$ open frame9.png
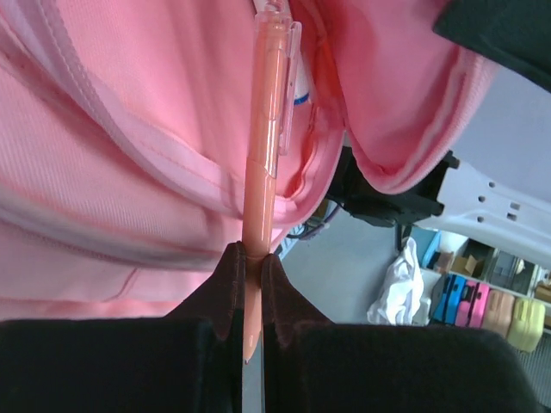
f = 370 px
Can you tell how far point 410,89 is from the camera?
0.138 m

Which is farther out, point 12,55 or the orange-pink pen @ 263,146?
the orange-pink pen @ 263,146

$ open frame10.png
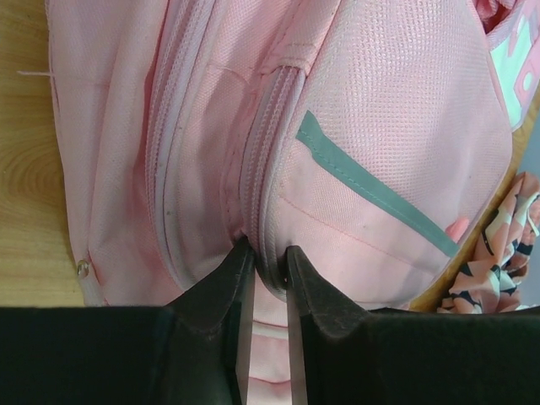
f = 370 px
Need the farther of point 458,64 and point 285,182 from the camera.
point 458,64

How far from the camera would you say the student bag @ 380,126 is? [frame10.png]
0.140 m

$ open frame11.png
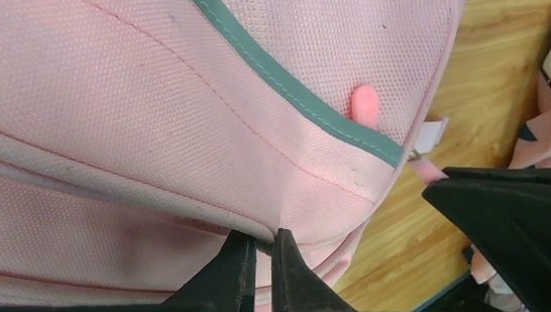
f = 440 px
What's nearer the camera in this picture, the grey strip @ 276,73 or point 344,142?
the grey strip @ 276,73

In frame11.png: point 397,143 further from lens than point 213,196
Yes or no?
yes

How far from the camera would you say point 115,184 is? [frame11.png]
0.121 m

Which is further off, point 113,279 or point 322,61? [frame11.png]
point 322,61

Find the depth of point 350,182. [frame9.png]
0.382 m

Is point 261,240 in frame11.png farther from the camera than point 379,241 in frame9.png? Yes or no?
no

